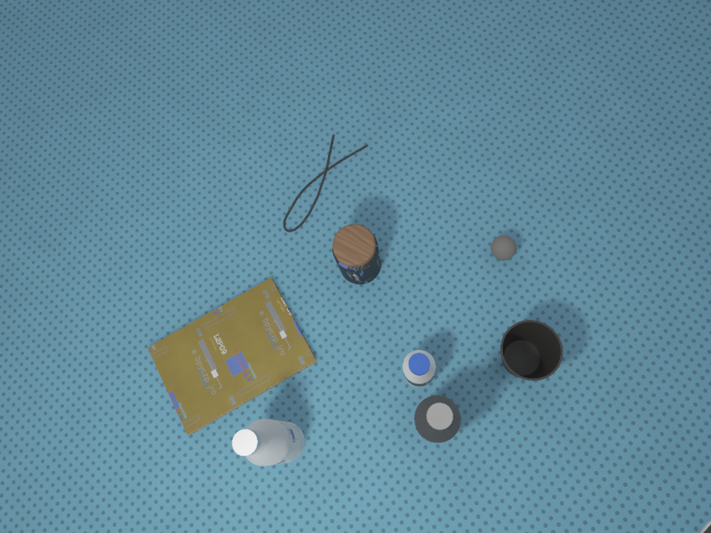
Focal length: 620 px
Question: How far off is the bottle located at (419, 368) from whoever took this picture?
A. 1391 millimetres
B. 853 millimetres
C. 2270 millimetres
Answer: B

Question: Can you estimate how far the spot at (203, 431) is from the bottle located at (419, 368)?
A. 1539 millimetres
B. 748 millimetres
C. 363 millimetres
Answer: C

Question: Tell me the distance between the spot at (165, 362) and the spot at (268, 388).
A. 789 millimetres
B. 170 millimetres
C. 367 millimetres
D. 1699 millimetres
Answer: B

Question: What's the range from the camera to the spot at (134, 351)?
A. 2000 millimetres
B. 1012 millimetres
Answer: B

